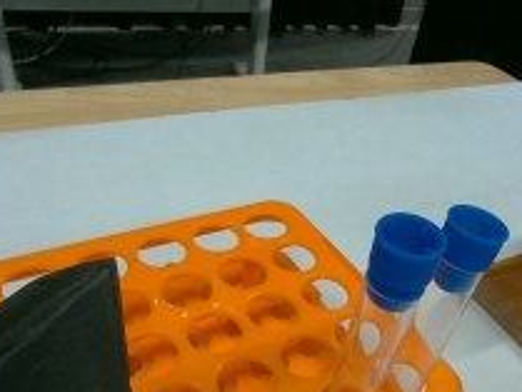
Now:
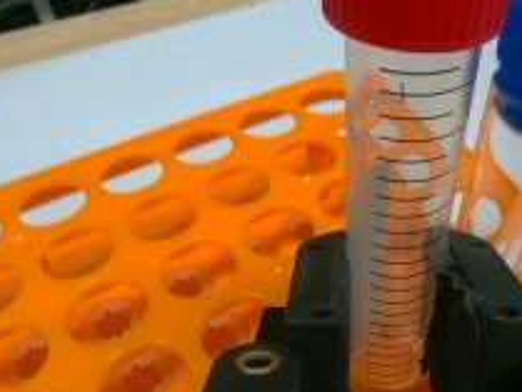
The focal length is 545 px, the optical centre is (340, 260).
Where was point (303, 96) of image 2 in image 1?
[247, 219]
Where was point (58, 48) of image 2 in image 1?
[30, 117]
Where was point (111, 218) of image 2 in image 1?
hidden
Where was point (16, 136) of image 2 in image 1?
out of view
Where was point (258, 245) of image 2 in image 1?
[197, 341]
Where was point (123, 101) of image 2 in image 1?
[88, 182]
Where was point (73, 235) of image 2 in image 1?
hidden
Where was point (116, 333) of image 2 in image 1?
out of view
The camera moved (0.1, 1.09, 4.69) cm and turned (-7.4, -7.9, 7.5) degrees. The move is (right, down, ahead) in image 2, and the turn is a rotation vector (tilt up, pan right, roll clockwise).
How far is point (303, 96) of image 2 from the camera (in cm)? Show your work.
Same point in image 1: (247, 219)
Lens distortion: small
Without the rotation = (247, 219) rotated by (7.4, 7.9, -7.5) degrees = (313, 156)
Shift in y = 156 − 96 = 60 px
Pixels from centre = 156 − 260 = -104 px
Depth = (focal length × move down − pixels from centre × move ahead) / shift = (545 × 1.09 − (-104) × 4.69) / 60 = (594.05 − (-487.76)) / 60 = 1081.81 / 60 = 18.0 cm
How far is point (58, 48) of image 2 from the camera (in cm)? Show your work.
Same point in image 1: (30, 117)
Lens distortion: small
Without the rotation = (30, 117) rotated by (7.4, 7.9, -7.5) degrees = (94, 88)
Shift in y = 88 − 48 = 40 px
Pixels from centre = 88 − 260 = -172 px
Depth = (focal length × move down − pixels from centre × move ahead) / shift = (545 × 1.09 − (-172) × 4.69) / 40 = (594.05 − (-806.68)) / 40 = 1400.73 / 40 = 35.0 cm
